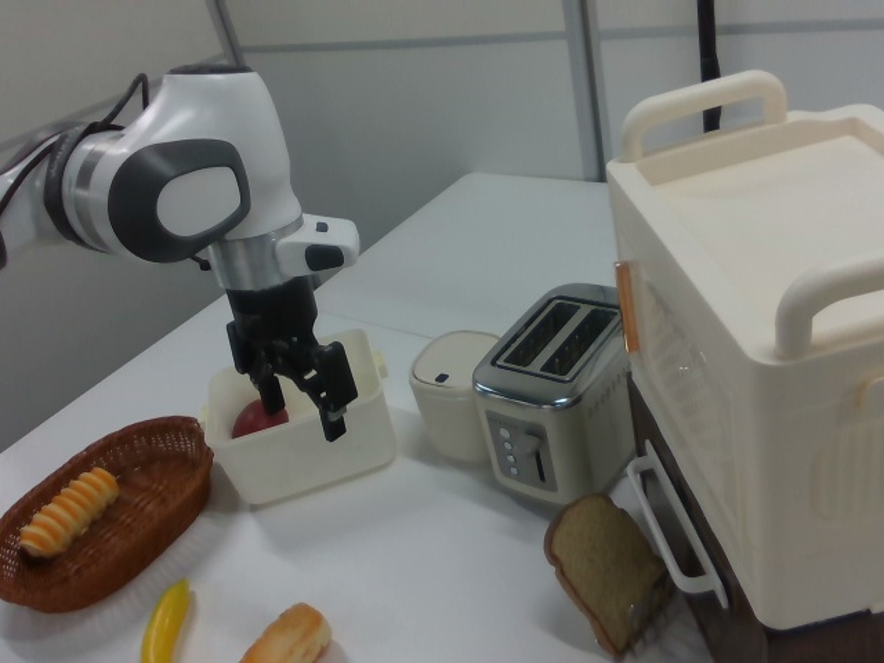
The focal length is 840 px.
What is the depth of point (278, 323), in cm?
73.9
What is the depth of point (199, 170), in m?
0.616
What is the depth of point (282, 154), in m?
0.694
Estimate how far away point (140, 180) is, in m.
0.596
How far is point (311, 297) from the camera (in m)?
0.762
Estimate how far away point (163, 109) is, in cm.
63.1
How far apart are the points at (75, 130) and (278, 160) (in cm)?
16.3
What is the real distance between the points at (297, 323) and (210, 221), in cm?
14.6
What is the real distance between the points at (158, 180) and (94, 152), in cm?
6.5
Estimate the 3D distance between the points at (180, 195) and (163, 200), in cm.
1.3
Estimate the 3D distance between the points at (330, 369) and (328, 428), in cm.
7.2
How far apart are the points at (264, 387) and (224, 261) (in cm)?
17.6
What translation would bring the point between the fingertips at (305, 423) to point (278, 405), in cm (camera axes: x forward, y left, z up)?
2.6, 3.3, 1.6
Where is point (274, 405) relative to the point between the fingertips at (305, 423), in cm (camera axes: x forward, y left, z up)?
2.2, 3.6, 1.6
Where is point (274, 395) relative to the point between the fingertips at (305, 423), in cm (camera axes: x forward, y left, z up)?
1.9, 3.5, 2.6
